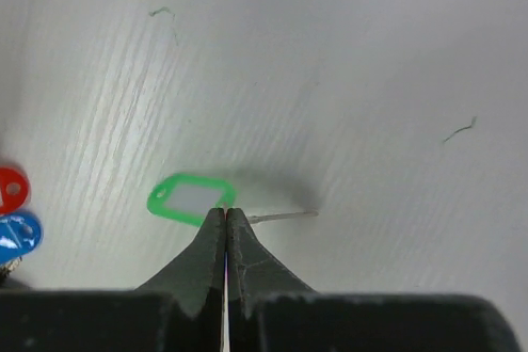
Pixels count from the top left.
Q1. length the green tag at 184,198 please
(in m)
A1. 0.037 m

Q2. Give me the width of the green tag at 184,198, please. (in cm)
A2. 2.3 cm

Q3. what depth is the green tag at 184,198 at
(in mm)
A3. 192 mm

